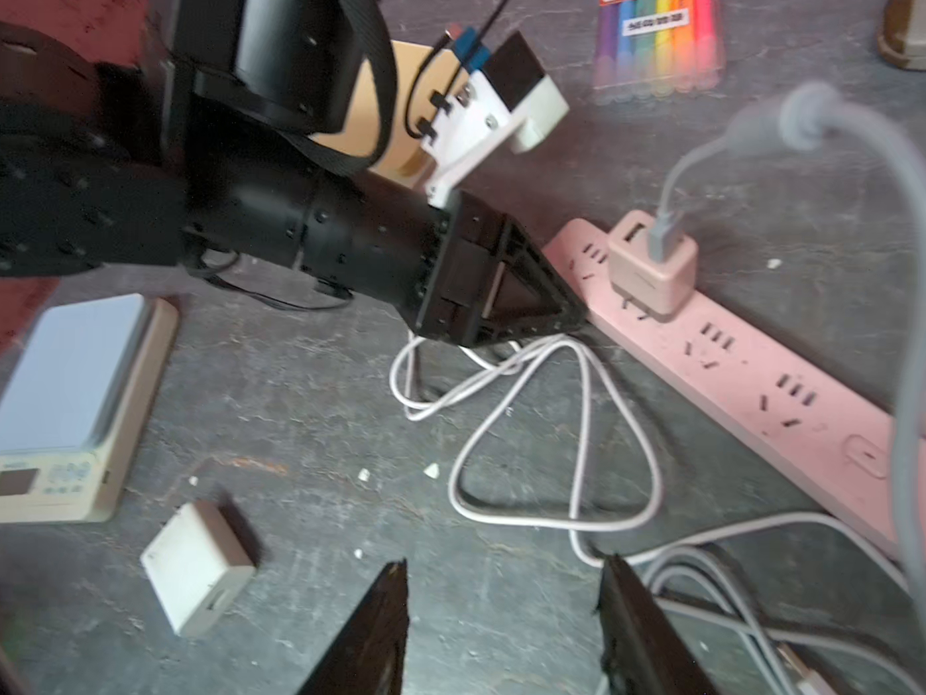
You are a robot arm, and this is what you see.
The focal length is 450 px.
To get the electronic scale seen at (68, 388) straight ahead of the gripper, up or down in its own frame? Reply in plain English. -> It's down in the gripper's frame.
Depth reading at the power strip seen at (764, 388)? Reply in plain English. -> 219 mm.
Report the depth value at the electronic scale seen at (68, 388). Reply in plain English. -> The depth is 361 mm.
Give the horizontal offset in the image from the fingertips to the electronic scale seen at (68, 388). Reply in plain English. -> Looks like 349 mm to the left.
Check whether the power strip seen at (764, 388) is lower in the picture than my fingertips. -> No.
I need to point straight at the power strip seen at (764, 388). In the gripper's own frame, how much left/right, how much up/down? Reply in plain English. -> You'd move 130 mm to the right and 31 mm down.
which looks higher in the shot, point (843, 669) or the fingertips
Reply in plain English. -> The fingertips are higher in the shot.
